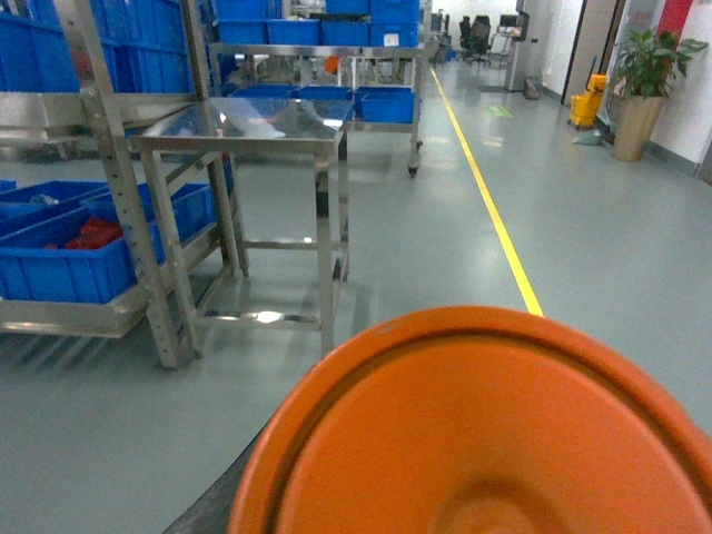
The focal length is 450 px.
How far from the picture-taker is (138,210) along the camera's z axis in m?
1.23

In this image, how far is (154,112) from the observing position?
52.44 inches

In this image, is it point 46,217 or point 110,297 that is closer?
point 110,297

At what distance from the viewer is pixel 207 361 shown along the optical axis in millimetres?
1593

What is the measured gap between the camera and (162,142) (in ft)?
3.84

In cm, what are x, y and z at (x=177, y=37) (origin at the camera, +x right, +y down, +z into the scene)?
(-66.2, -85.3, 157.8)

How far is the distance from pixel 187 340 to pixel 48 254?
53.9 cm

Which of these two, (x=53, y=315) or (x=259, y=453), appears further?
(x=53, y=315)

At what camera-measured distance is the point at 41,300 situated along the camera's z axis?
1246 mm

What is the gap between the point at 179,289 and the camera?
1.43 m

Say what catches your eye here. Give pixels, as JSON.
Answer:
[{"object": "orange cap", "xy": [490, 435]}]

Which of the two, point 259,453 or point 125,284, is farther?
point 125,284

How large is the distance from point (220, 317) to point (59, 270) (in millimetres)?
472

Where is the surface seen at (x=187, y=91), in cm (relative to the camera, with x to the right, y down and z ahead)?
(-66.9, -70.3, 168.6)

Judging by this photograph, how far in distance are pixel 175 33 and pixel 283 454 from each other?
184.2 centimetres

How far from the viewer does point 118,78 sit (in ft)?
4.37

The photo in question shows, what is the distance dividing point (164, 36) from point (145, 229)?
716 millimetres

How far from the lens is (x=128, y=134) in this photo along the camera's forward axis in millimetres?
1216
